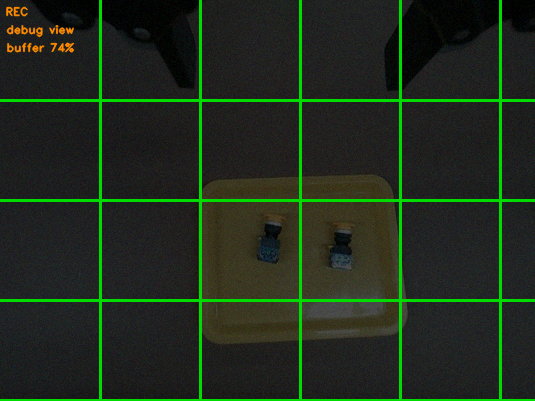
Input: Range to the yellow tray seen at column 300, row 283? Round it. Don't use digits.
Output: Fifty-five centimetres
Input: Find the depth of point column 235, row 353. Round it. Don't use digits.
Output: Fifty-two centimetres
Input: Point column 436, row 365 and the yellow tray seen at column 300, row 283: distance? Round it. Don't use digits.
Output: Twenty-six centimetres
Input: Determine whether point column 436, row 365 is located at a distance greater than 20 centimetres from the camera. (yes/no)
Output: Yes
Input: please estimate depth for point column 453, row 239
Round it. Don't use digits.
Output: Fifty-seven centimetres
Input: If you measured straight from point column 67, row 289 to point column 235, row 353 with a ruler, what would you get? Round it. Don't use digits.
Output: Thirty centimetres
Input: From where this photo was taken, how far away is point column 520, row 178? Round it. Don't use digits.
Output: Sixty centimetres
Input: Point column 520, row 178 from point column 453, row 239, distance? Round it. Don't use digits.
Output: Eighteen centimetres
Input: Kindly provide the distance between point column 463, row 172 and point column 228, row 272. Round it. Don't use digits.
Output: Forty-seven centimetres
